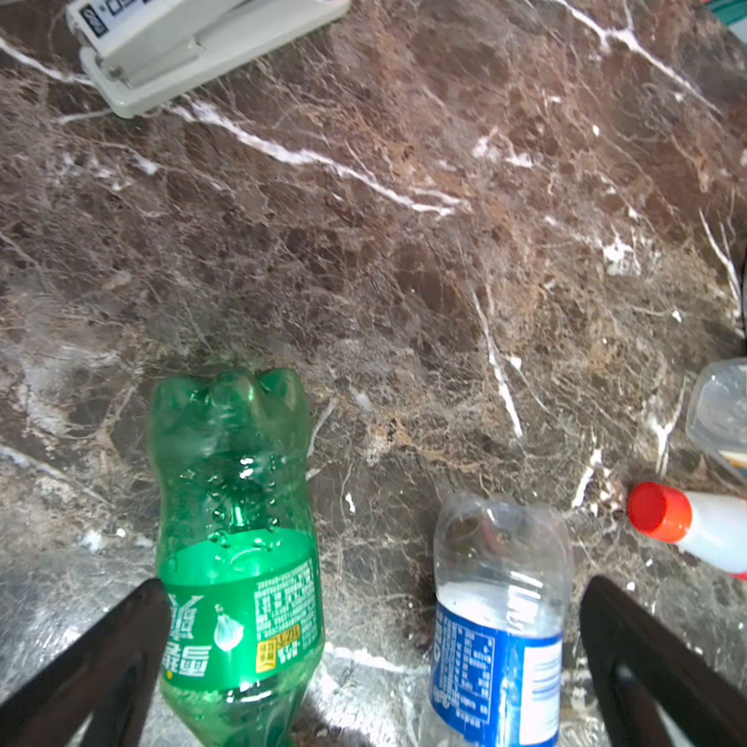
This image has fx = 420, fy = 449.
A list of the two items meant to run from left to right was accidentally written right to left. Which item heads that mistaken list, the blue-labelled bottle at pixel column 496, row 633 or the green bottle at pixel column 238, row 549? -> the blue-labelled bottle
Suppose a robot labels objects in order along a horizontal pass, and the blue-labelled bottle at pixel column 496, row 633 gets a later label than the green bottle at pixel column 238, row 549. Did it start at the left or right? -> left
